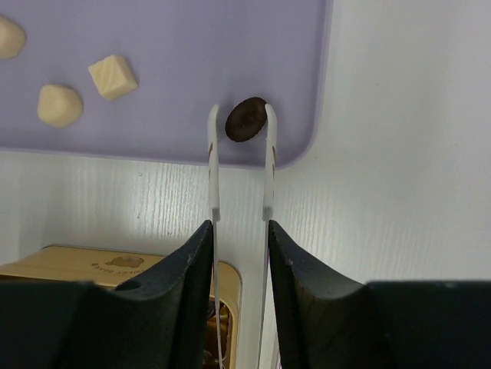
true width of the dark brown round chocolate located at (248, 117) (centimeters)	2.5
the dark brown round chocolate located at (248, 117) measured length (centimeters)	3.8
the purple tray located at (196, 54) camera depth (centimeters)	23.1
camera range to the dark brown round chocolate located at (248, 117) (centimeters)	21.7
